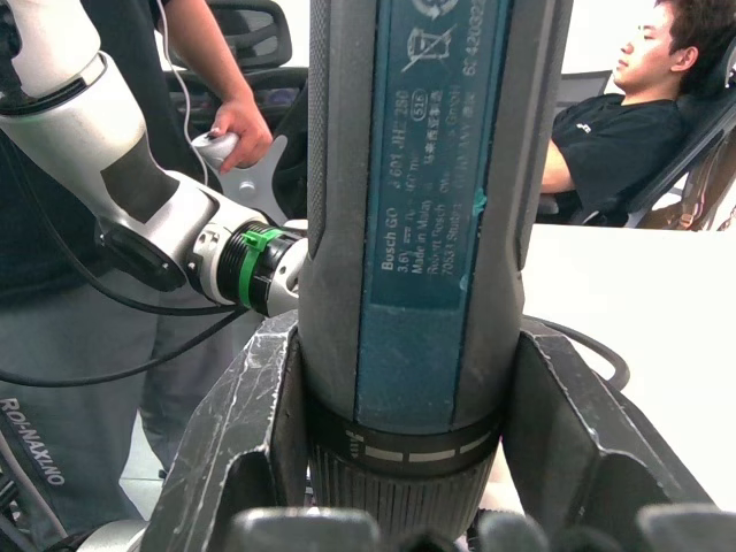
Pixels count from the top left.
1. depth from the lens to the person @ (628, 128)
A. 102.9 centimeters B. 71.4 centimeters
A
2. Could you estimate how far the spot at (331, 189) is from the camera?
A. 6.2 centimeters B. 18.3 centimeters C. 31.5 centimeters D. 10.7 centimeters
A
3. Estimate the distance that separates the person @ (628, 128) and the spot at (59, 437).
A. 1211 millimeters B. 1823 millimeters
A
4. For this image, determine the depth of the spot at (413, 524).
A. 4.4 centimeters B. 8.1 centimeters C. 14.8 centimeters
B
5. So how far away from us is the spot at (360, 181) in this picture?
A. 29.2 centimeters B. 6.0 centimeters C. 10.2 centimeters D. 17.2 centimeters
B
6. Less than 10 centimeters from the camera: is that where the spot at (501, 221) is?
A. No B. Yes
B
